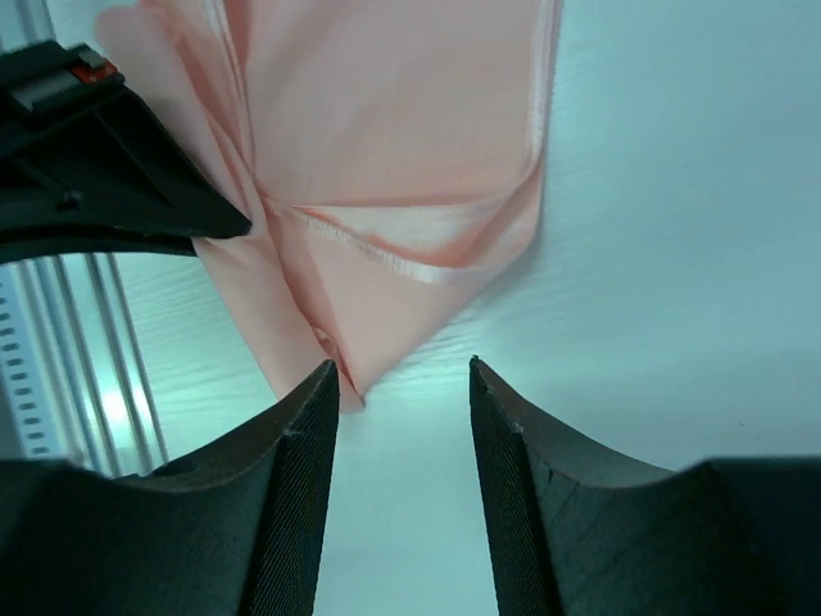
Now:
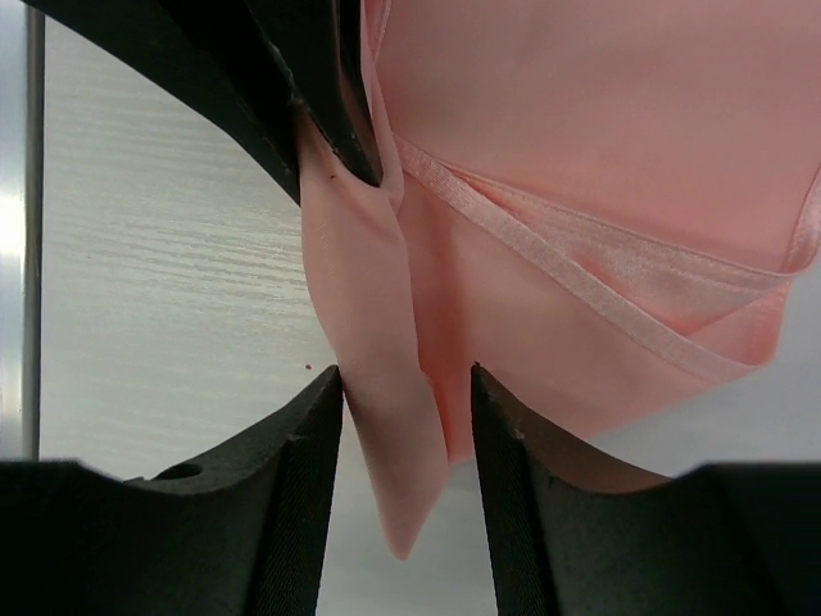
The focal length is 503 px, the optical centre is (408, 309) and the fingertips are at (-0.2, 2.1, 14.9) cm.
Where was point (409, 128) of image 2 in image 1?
[272, 191]
